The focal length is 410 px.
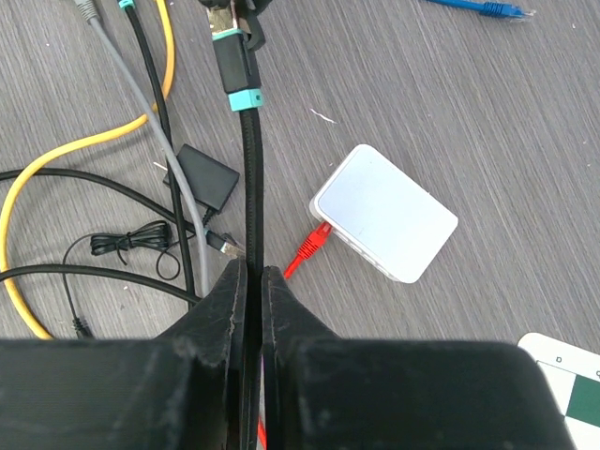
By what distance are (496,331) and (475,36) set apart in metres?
0.26

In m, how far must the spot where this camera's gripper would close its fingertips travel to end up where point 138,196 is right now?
0.19

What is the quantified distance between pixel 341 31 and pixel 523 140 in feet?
0.62

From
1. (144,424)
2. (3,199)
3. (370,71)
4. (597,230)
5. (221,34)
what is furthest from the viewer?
(597,230)

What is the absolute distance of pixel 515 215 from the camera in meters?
0.37

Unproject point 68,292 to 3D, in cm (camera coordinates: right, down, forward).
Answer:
(-17.7, 5.2, 29.5)

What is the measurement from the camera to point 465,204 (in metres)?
0.37

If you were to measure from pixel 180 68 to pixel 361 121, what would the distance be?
0.16 m

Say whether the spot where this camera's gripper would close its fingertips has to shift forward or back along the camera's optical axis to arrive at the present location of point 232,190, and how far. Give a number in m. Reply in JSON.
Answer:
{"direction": "forward", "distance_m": 0.164}

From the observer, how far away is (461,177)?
36.8 cm

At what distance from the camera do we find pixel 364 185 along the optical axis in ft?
1.07

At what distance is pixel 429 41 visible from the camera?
0.37 meters

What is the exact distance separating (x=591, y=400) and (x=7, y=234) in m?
0.51

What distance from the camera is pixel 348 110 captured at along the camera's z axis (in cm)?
35.4

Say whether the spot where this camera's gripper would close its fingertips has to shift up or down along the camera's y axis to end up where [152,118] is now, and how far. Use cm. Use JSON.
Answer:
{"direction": "up", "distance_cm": 9.6}

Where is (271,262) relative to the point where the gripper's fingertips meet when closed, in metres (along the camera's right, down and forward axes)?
(-0.008, 0.014, 0.183)

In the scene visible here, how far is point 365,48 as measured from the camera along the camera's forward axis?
362 mm

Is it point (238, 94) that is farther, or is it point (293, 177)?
point (293, 177)

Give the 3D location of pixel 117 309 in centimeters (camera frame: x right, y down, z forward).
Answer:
(-14.4, 6.7, 30.7)

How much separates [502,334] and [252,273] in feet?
1.02

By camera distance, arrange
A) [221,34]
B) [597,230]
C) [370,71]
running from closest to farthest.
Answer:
1. [221,34]
2. [370,71]
3. [597,230]

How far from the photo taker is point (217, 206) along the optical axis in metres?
0.30

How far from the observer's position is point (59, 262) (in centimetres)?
30.2

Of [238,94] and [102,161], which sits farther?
[102,161]

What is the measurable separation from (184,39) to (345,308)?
263 millimetres

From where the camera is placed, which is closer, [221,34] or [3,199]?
[221,34]

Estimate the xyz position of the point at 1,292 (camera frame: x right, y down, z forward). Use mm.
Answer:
(-232, 52, 292)
